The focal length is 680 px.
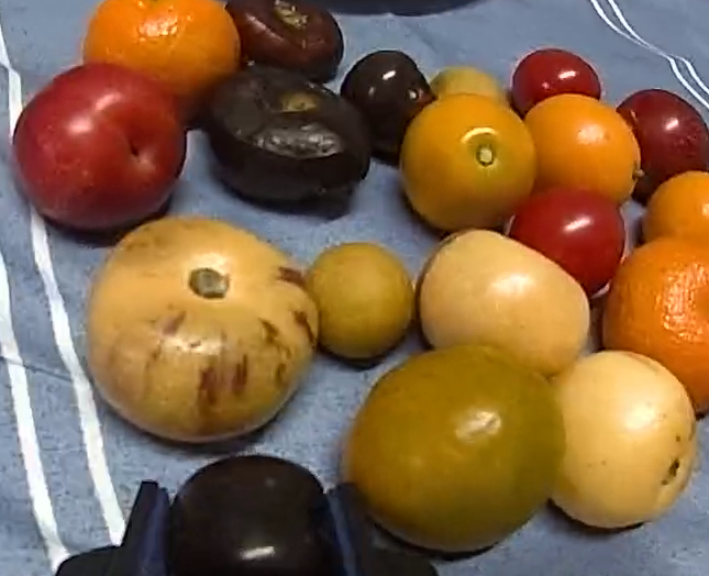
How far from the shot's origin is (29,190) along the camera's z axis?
0.465 feet

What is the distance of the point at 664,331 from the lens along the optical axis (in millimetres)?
150

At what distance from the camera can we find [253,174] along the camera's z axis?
6.58 inches

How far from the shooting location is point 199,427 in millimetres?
116

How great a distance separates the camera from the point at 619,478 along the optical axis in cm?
11.9

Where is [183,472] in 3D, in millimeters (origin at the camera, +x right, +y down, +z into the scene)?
(-33, 36, 124)

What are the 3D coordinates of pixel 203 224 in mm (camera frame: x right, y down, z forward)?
(-30, -13, 133)

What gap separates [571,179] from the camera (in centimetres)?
18.8

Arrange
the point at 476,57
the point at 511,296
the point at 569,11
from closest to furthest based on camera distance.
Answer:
1. the point at 511,296
2. the point at 476,57
3. the point at 569,11

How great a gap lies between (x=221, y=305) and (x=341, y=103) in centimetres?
8.3

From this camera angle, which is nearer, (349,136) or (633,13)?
(349,136)

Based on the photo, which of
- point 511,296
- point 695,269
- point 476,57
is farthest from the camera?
point 476,57

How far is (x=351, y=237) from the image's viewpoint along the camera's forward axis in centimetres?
17.6

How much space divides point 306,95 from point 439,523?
0.389 ft

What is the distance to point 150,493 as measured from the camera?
10.7cm

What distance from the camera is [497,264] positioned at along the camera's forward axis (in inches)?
5.44

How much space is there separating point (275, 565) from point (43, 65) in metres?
0.182

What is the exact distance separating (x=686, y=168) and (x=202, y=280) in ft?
0.553

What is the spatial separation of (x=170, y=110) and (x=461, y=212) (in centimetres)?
7.6

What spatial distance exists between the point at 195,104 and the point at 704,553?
17.5cm

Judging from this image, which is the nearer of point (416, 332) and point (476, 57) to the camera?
point (416, 332)

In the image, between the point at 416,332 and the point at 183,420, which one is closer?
the point at 183,420

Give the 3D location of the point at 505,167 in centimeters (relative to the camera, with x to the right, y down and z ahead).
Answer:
(3.8, -3.0, 16.6)
